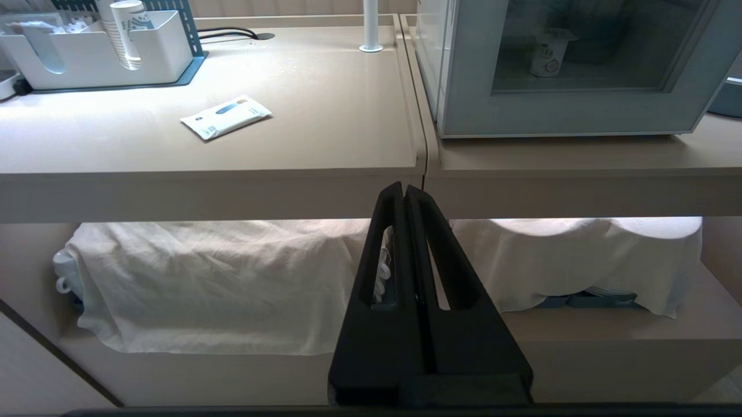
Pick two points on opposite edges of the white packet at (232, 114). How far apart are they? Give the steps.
Actual size ≈ 11.9 cm
Edges: (193, 130), (260, 104)
Size in pixels = √((260 - 193)² + (130 - 104)²) = 72 px
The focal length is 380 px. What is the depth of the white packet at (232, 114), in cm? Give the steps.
Distance = focal length × actual size / size in pixels = 380 × 11.9 / 72 = 62.8 cm
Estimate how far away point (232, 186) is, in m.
0.545
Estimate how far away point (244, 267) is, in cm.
83.4
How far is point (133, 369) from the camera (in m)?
0.944
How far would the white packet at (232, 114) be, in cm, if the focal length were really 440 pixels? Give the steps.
Distance = focal length × actual size / size in pixels = 440 × 11.9 / 72 = 72.7 cm
